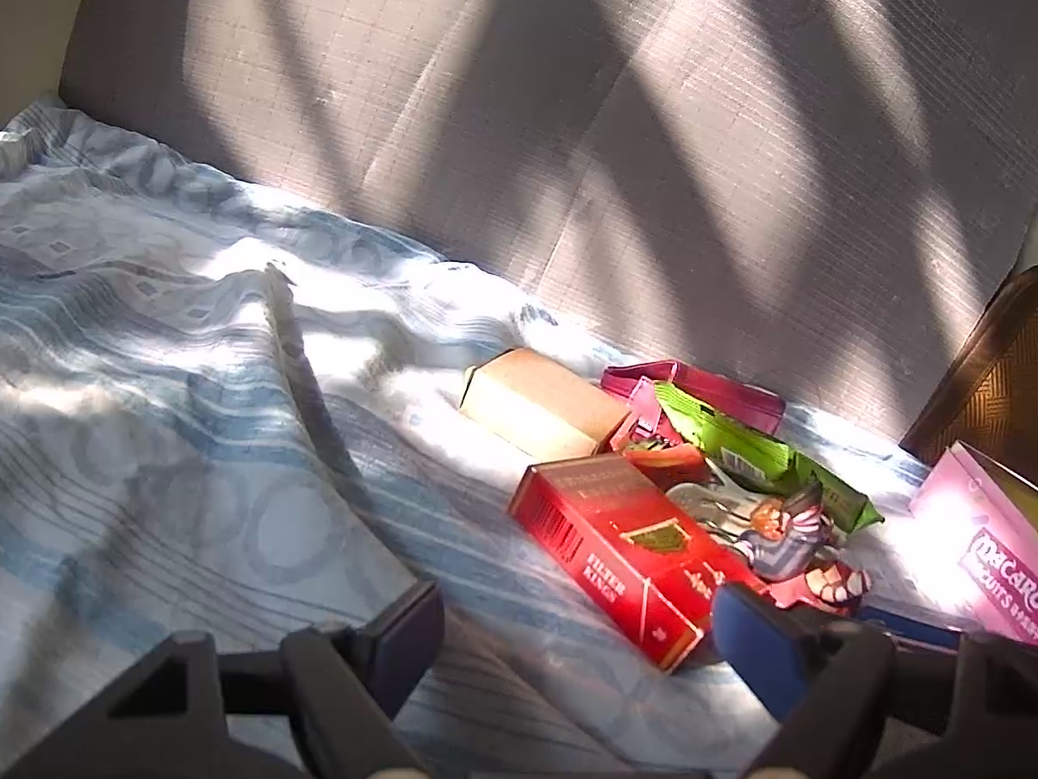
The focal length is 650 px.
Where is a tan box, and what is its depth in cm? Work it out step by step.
Pixel: (537, 401)
Edges: (475, 367), (602, 446)
Size in the image = √((602 - 475)² + (446 - 367)²) = 150 px
Physical size ≈ 6.8 cm
Distance from the camera = focal length · physical size / size in the image = 650 · 6.8 / 150 = 29.5 cm
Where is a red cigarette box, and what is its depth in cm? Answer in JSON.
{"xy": [615, 543], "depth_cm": 21.8}
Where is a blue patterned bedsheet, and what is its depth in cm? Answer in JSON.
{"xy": [98, 414], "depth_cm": 16.5}
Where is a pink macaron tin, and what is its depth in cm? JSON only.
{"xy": [1028, 569], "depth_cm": 34.3}
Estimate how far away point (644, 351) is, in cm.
48.2
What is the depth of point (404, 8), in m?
0.34
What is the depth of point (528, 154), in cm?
40.1
